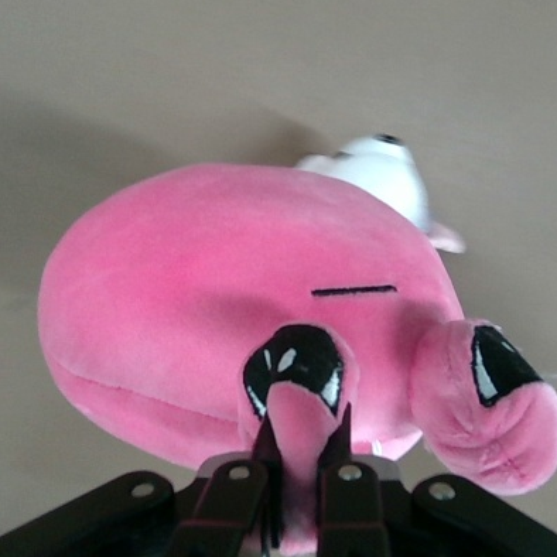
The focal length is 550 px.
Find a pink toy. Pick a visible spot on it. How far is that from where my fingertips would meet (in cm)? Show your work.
Where the fingertips would meet: at (307, 453), depth: about 16.4 cm
Pink toy: at (219, 297), depth: about 18.5 cm
Forward = object depth - fingertip depth = 18.5 - 16.4 = 2.1 cm
Right of the fingertips: about -3.1 cm
Down from the fingertips: about -4.5 cm
Straight-line distance = sqrt(forward^2 + right^2 + down^2) = sqrt(2.1^2 + (-3.1)^2 + (-4.5)^2) = 5.9 cm
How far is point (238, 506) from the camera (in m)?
0.106
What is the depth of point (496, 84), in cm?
59.1
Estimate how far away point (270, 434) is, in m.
0.137
